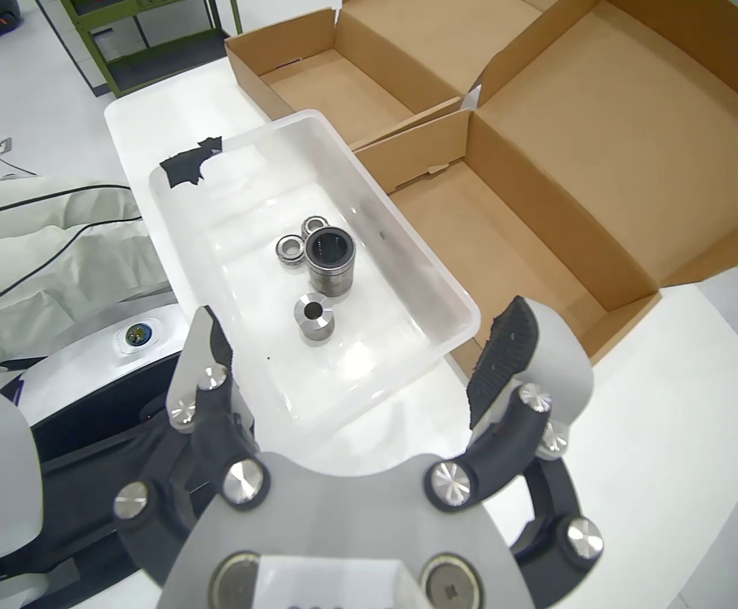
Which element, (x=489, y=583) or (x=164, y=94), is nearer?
(x=489, y=583)

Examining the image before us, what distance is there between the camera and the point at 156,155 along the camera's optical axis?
0.400 metres

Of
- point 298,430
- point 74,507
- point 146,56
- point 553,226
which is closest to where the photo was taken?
point 298,430

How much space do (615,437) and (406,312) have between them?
262mm

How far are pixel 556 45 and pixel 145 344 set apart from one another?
78.8 centimetres

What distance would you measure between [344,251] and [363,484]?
0.247 m

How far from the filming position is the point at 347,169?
0.957 feet

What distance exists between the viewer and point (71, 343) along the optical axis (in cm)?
56.0

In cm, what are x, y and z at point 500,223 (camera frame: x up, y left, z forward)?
(9.7, -18.8, 36.3)

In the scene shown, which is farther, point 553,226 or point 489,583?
point 553,226

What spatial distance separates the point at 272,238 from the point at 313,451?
0.250m

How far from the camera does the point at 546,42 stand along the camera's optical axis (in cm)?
29.9

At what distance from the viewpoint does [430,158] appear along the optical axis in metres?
0.370

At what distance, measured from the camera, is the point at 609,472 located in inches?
10.26

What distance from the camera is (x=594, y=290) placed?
0.321 metres

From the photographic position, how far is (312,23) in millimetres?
447

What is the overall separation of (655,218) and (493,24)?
36.9cm

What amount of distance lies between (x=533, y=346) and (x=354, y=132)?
440mm

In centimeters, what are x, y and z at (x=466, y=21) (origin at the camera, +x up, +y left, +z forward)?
(42.6, -16.5, 39.2)

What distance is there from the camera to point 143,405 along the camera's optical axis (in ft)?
1.875

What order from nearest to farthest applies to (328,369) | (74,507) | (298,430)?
(298,430)
(328,369)
(74,507)

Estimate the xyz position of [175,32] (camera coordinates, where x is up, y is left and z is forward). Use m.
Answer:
(1.319, 0.917, 1.247)

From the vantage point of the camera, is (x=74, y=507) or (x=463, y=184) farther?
(x=74, y=507)
